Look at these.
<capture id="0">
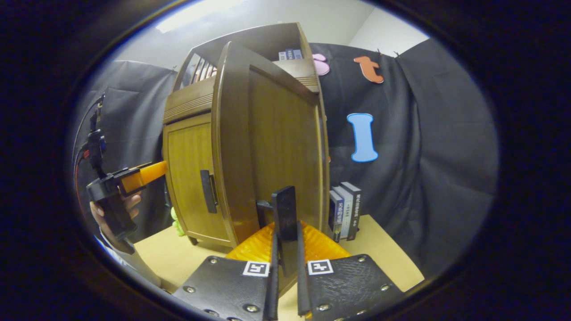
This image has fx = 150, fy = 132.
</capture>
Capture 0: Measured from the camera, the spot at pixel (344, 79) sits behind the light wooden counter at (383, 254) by 31.2 cm.
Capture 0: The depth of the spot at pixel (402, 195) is 64.8 cm.
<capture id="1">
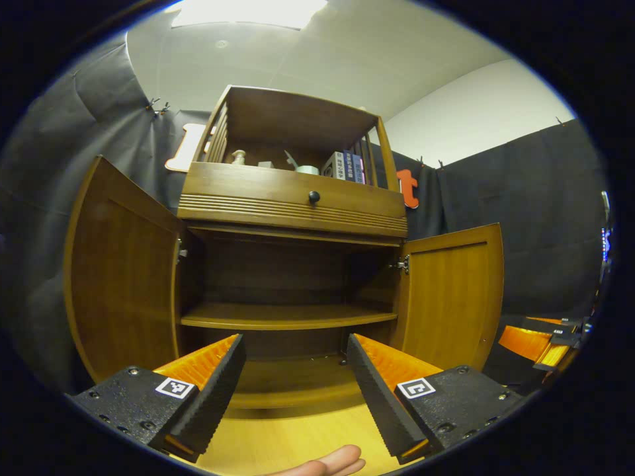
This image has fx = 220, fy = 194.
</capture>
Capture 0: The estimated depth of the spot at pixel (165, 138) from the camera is 37.8 cm.
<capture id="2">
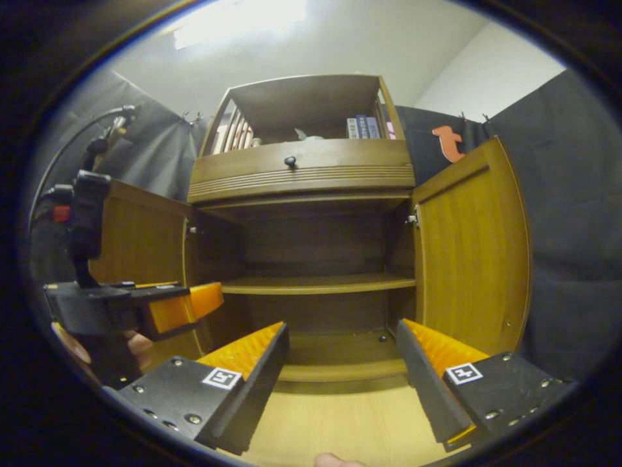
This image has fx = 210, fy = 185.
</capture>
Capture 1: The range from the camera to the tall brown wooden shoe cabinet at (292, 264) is 74.4 cm.
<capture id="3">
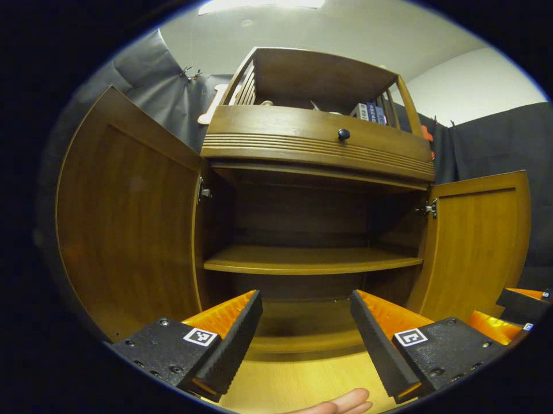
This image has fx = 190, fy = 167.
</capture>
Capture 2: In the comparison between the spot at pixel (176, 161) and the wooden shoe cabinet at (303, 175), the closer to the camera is the wooden shoe cabinet at (303, 175).
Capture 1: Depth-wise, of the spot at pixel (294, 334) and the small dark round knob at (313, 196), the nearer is the small dark round knob at (313, 196).
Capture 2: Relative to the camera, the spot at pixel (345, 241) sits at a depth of 75.1 cm.
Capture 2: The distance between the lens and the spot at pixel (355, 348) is 58.8 cm.
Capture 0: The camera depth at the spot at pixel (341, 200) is 47.9 cm.
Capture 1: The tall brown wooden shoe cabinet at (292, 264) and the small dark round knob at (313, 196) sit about 39.3 cm from each other.
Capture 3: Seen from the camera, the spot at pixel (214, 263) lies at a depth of 32.6 cm.
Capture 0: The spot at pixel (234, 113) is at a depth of 11.6 cm.
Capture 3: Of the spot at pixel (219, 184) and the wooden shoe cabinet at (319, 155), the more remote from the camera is the spot at pixel (219, 184).
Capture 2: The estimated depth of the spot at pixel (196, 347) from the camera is 38.9 cm.
